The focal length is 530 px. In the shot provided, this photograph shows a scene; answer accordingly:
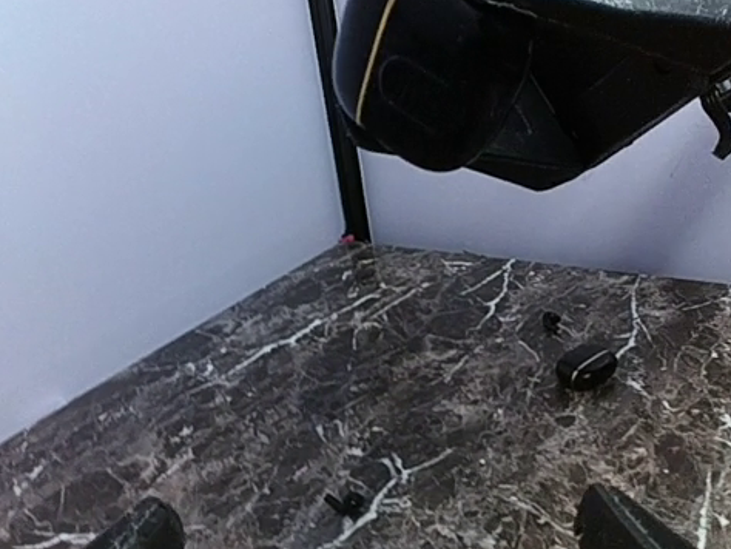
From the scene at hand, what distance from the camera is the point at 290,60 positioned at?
77.3 cm

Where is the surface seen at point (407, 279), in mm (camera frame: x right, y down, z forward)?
(55, 7, 688)

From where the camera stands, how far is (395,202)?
2.891ft

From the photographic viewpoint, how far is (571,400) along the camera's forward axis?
1.355ft

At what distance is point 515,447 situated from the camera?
1.240 feet

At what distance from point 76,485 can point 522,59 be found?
0.470 meters

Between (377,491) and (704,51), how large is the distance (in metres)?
0.344

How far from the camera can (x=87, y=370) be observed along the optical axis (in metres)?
0.568

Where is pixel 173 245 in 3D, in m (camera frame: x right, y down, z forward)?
(-0.247, -0.035, 0.652)

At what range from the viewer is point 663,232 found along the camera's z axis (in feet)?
2.039

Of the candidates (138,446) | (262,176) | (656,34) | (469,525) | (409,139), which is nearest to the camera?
(656,34)

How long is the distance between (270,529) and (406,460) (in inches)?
4.53

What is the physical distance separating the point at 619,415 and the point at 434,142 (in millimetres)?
354

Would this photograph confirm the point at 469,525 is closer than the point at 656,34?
No

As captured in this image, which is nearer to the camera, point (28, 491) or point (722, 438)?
point (722, 438)

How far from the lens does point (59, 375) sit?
53.9 centimetres

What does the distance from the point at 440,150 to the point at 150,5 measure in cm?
61.6

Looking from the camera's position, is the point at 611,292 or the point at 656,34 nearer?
the point at 656,34

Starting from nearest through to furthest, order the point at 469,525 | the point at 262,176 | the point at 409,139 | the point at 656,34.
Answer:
the point at 656,34 → the point at 409,139 → the point at 469,525 → the point at 262,176

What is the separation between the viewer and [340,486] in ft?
1.222

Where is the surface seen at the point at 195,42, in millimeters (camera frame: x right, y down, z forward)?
(-228, -306, 633)

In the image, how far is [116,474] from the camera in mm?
406

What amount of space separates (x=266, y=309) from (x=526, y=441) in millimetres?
395
